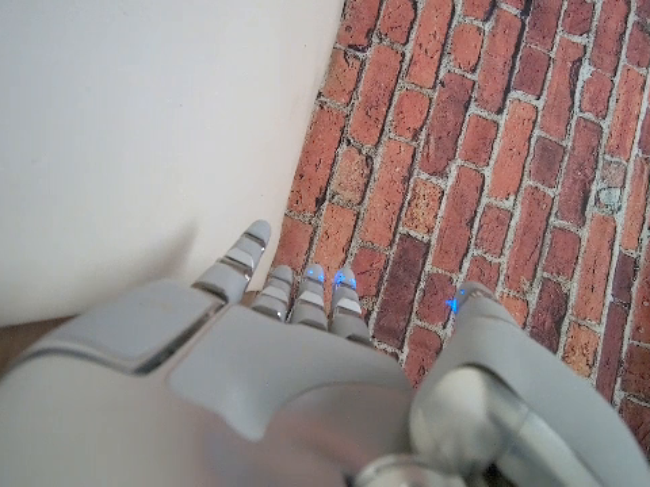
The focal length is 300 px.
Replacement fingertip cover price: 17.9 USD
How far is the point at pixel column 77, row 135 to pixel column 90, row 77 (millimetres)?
approx 18 millimeters
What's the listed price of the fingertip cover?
17.9 USD
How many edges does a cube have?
A cube has 12 edges.
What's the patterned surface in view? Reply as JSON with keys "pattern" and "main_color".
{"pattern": "brick", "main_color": "red"}
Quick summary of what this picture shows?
A grey robotic hand reaches out in front of a red brick-patterned surface, with a plain white surface on the left.
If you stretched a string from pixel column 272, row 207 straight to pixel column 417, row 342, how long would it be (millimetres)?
They're about 325 millimeters apart.
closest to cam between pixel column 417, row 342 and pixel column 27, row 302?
I'd say pixel column 27, row 302.
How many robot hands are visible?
There is one robot hand visible.
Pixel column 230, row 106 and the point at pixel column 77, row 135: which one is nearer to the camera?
The nearer one is the point at pixel column 77, row 135.
